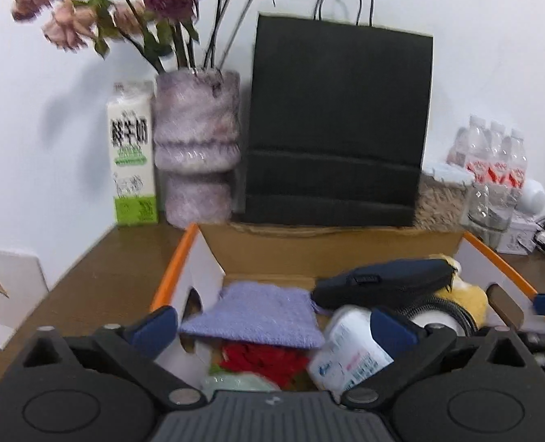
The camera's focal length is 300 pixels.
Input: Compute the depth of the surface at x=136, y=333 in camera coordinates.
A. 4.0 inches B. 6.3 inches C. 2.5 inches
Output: A. 4.0 inches
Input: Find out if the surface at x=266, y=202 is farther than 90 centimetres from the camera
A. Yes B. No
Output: B. No
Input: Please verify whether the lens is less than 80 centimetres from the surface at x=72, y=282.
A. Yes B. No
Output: A. Yes
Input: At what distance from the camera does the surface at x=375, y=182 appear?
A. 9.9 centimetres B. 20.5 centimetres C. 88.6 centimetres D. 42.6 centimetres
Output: D. 42.6 centimetres
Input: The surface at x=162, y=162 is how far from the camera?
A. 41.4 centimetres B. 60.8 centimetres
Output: A. 41.4 centimetres
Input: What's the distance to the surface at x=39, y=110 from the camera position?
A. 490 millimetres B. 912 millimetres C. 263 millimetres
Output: A. 490 millimetres
